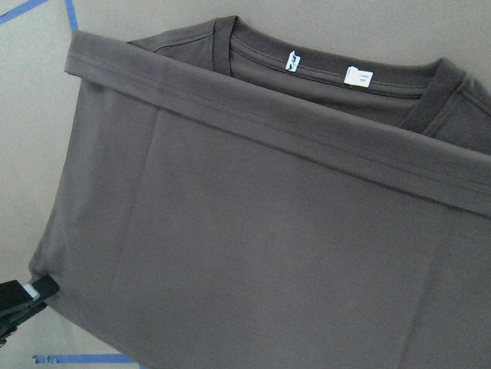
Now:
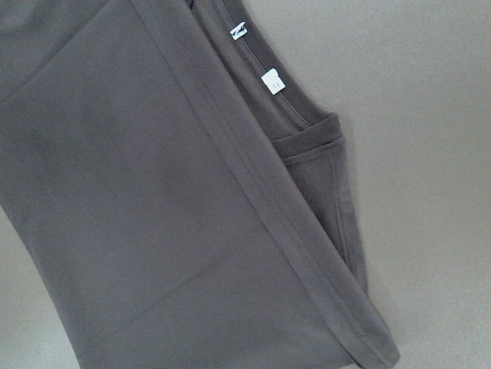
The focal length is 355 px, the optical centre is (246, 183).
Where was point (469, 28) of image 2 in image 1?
out of view
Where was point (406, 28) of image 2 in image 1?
out of view
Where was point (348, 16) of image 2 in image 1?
out of view
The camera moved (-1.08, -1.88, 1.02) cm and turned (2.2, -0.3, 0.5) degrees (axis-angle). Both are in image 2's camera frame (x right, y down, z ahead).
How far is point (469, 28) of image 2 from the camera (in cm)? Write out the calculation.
Match in image 1: out of view, so can't triangulate
Depth by eye ≈ 24.8 cm
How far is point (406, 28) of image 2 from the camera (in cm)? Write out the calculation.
Match in image 1: out of view, so can't triangulate
Depth by eye ≈ 26.1 cm
